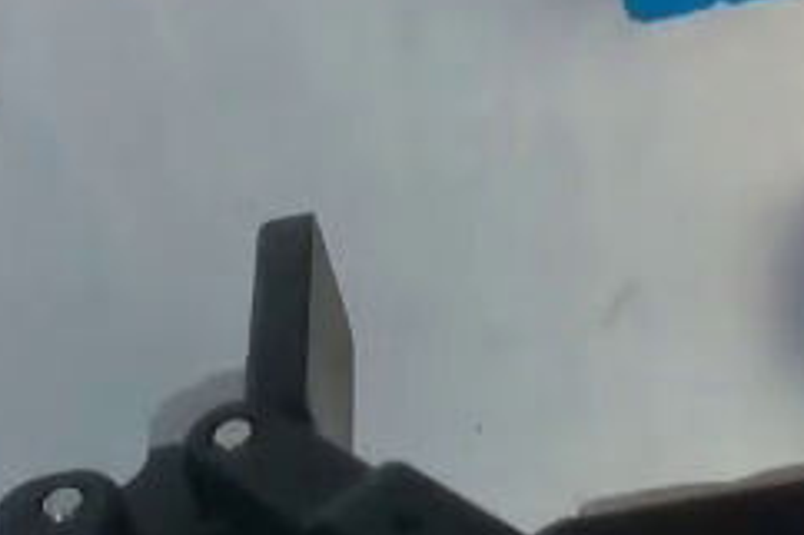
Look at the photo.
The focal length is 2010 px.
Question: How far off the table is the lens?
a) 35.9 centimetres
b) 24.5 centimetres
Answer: a) 35.9 centimetres

